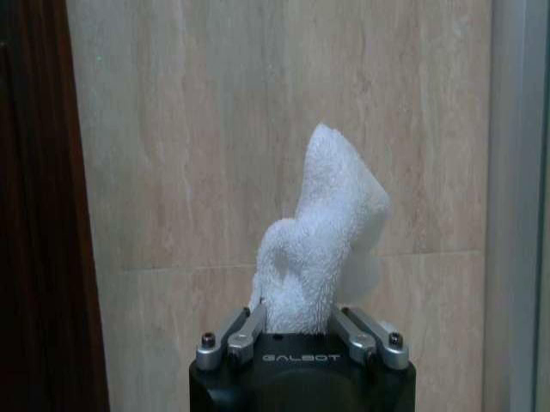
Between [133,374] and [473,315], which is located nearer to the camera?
[473,315]

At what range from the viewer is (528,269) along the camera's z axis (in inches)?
11.62

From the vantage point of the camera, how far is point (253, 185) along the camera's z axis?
33.9cm

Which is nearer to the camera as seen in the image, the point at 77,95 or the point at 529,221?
the point at 529,221

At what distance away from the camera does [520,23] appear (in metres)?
0.27

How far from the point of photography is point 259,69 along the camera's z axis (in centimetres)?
32.8

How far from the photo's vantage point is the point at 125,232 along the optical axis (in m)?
0.36

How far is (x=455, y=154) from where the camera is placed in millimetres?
319

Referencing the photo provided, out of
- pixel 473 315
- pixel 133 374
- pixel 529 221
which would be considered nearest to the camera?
pixel 529 221

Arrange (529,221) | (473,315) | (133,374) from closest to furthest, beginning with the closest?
(529,221) < (473,315) < (133,374)

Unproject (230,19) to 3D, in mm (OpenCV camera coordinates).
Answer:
(-53, -169, 326)

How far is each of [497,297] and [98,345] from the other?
49.3 cm

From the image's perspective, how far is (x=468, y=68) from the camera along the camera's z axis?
0.31m

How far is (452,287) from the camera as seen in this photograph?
32.8cm

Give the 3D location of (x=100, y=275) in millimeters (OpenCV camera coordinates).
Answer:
(-231, 64, 364)

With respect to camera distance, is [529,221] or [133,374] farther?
[133,374]

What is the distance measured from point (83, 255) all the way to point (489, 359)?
1.656ft

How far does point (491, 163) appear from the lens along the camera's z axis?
29.8 cm

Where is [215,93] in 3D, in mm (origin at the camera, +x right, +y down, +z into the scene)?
(-73, -105, 334)

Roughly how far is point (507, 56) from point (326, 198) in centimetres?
25.5

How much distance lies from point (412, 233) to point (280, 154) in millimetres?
172

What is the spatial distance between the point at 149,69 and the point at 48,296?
0.823ft

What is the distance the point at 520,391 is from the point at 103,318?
51.9cm
